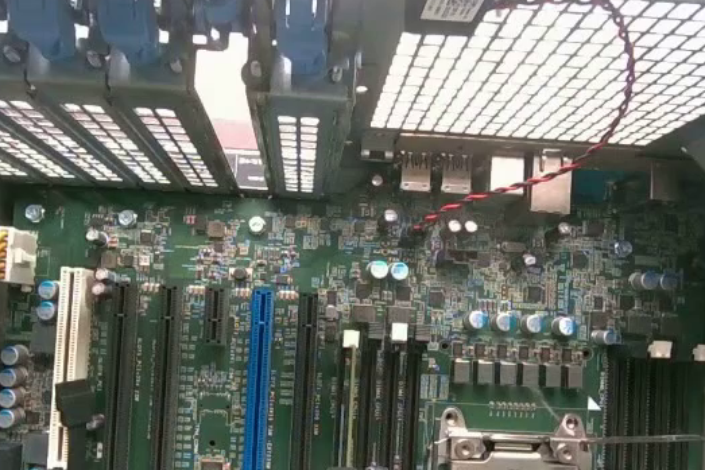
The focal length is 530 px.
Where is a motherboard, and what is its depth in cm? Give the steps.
Location: (263, 344)
Edges: (0, 400), (610, 383)
Apparent span = √((610 − 0)² + (400 − 383)²) = 610 px
Actual span ≈ 27.3 cm
Distance from the camera = focal length × actual span ÷ apparent span = 530 × 27.3 ÷ 610 = 23.7 cm
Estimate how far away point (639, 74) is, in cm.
15.5
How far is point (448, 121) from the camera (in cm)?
19.7
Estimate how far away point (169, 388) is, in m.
0.229
